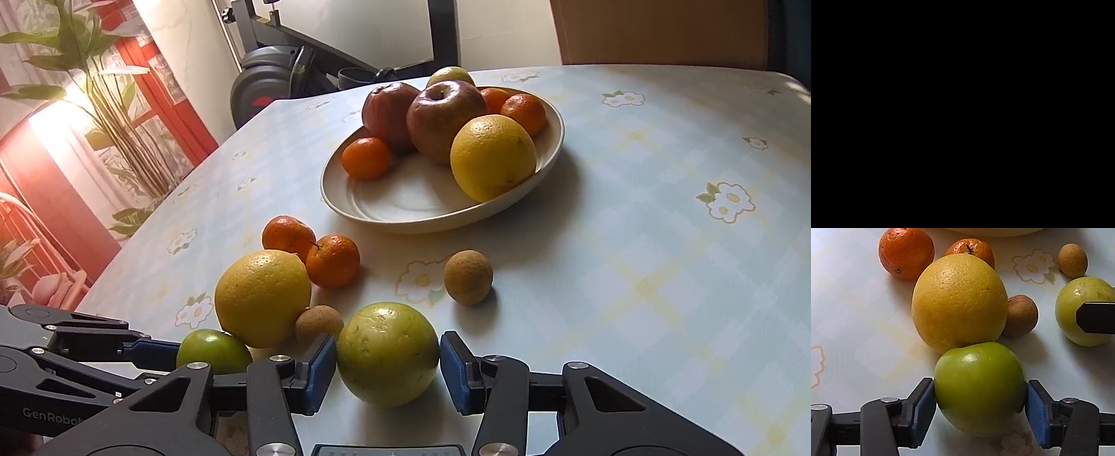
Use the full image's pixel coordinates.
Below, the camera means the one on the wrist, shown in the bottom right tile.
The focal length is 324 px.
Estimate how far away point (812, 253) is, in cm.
21.9
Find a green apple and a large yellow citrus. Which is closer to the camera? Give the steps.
Green apple: pixel (979, 389), depth ≈ 13.1 cm
Large yellow citrus: pixel (959, 303), depth ≈ 16.1 cm
Compare the depths: 13.1 < 16.1
Closer to the camera: green apple
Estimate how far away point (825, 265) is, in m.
0.215
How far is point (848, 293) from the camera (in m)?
0.206
